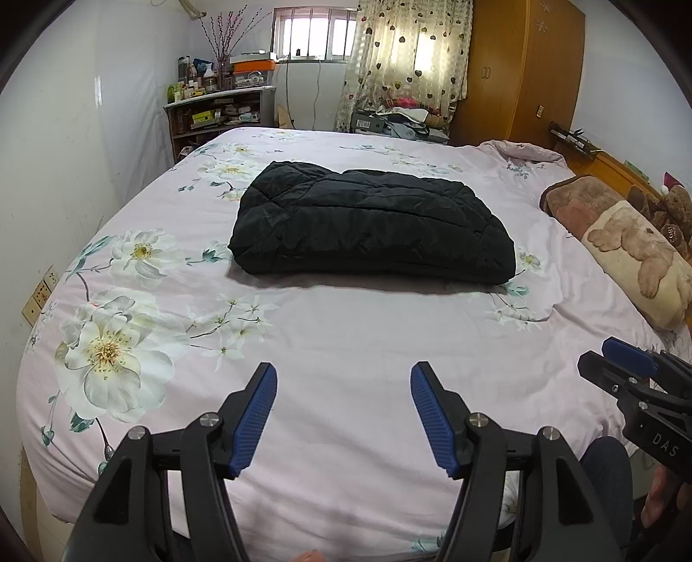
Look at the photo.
camera range to the surface at x=475, y=345 = 345mm
depth of the surface at x=283, y=433 = 238mm
the surface at x=248, y=401 depth value = 85mm
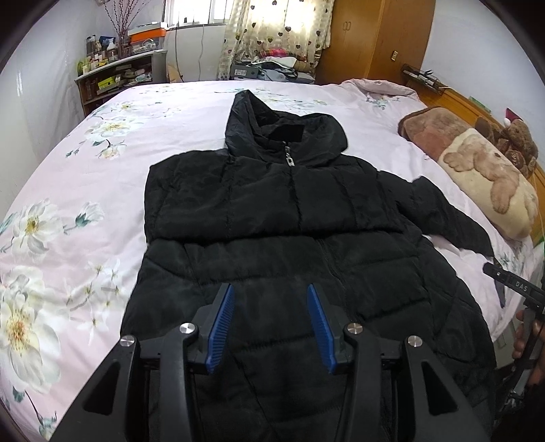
camera range to the surface at x=317, y=67 = 1499mm
depth of the surface at x=281, y=338 = 179mm
the surface at x=152, y=252 depth value = 222mm
